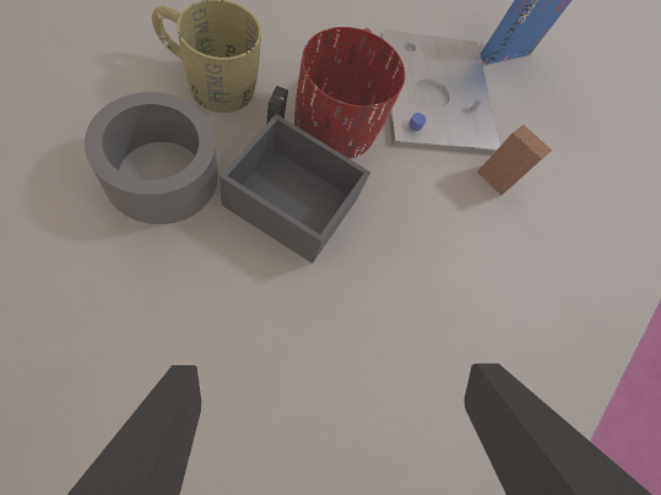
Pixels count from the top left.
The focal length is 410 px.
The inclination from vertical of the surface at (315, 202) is 90°.
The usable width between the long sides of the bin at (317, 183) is 2.9 inches.
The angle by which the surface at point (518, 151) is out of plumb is 0°.
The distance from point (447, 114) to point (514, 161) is 3.8 inches.
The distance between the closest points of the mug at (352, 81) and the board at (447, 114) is 0.6 inches.
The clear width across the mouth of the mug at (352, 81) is 3.6 inches.
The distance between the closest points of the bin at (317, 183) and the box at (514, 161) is 5.5 inches.
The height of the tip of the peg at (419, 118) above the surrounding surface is 0.4 inches.
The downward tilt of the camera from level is 61°.
